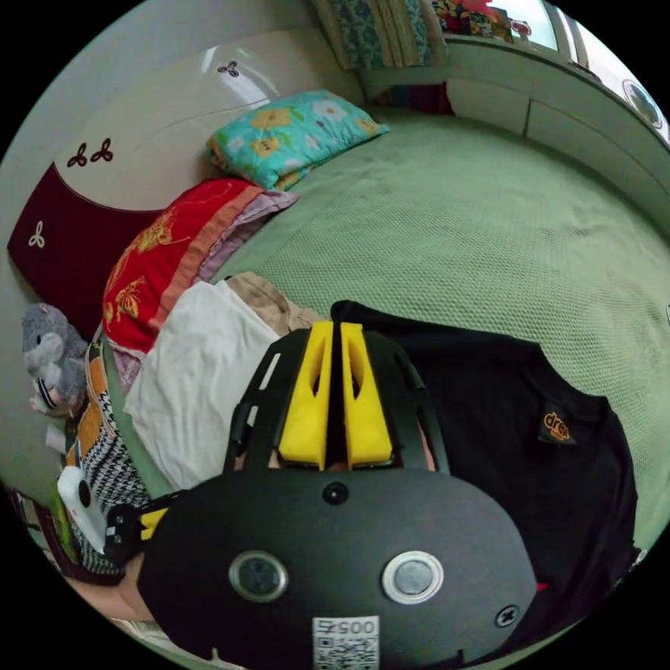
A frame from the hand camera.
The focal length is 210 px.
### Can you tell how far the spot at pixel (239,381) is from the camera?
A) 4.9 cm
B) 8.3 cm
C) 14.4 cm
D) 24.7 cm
D) 24.7 cm

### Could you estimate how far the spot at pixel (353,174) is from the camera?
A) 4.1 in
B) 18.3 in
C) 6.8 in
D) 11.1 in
B) 18.3 in

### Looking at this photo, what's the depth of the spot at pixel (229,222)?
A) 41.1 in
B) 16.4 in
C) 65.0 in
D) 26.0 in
B) 16.4 in

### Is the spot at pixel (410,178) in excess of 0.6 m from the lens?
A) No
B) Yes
A) No

